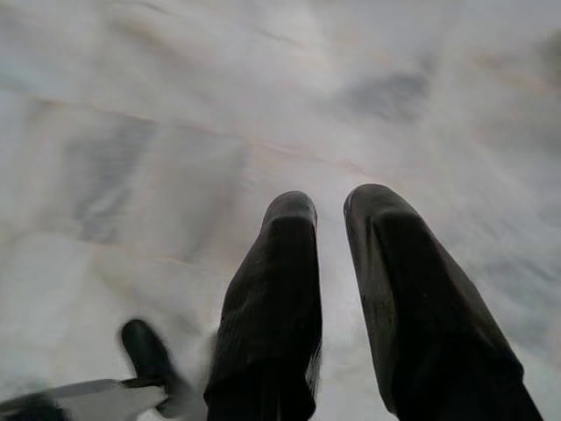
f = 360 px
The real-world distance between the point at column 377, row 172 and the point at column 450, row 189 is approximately 130 mm.
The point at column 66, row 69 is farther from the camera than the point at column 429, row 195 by 205 mm.
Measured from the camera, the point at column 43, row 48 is 832 mm away.
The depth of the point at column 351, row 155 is 622 mm.
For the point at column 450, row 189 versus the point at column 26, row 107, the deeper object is the point at column 26, row 107.
